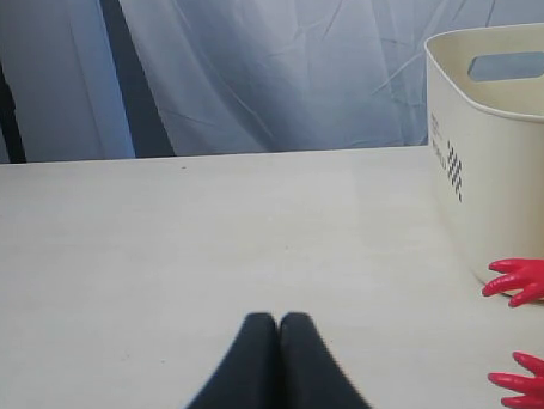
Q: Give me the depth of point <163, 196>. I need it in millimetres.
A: Around 626 mm
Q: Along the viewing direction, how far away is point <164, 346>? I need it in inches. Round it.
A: Around 16 in
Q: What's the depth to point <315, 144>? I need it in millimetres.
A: Around 905 mm
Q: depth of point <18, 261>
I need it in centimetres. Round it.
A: Around 53 cm
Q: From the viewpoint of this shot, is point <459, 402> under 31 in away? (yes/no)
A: Yes
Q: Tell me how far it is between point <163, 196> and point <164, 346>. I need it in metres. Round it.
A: Around 0.24 m
